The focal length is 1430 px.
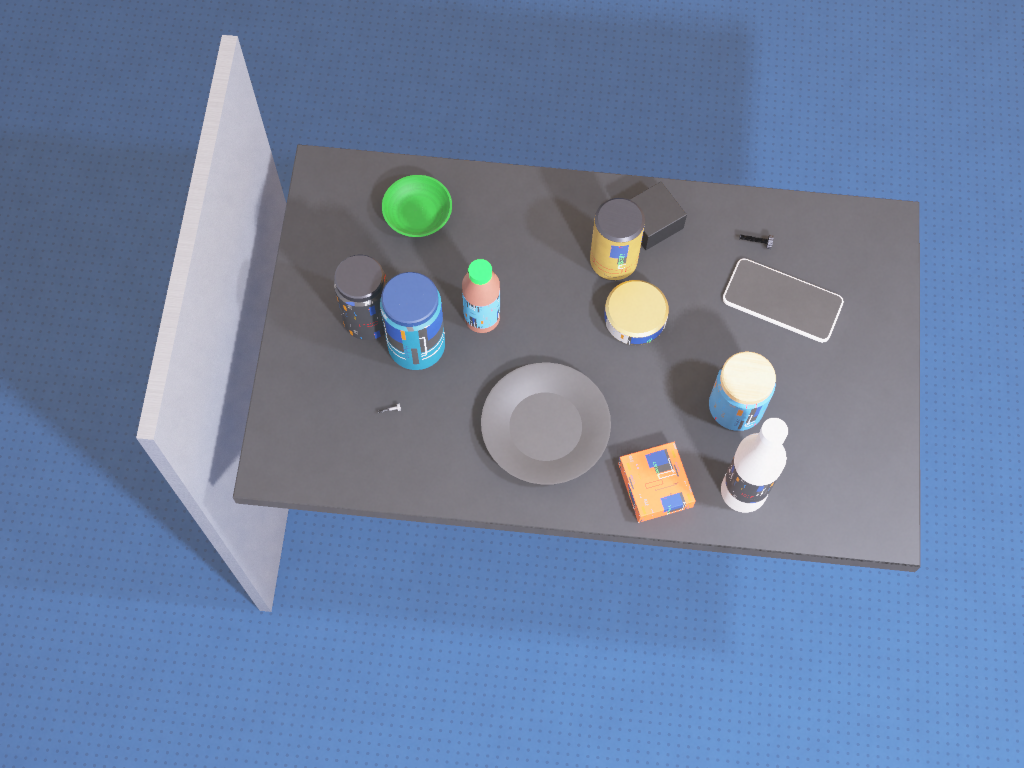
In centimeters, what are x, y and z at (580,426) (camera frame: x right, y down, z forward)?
(9.1, 5.6, 189.3)

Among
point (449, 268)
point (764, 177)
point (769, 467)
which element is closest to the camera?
point (769, 467)

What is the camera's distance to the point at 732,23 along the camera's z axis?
9.551 ft

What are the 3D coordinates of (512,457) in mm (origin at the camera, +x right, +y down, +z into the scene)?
(1, 96, 1869)

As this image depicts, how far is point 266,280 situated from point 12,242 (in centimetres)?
81.4

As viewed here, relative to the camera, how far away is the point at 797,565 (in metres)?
2.493

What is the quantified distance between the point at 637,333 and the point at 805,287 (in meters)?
0.251

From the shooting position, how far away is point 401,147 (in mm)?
2800

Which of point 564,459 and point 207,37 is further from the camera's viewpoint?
point 207,37

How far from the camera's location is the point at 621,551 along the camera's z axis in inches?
98.47

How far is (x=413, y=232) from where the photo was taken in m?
1.994

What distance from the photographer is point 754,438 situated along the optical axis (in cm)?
170.7

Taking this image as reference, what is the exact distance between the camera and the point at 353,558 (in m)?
2.495

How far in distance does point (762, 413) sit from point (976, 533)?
0.847 metres

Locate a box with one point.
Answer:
(659,214)

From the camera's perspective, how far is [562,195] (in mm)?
2026

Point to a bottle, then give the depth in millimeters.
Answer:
[755, 467], 1713 millimeters

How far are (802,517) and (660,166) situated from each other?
3.649 ft

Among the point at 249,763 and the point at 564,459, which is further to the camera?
the point at 249,763
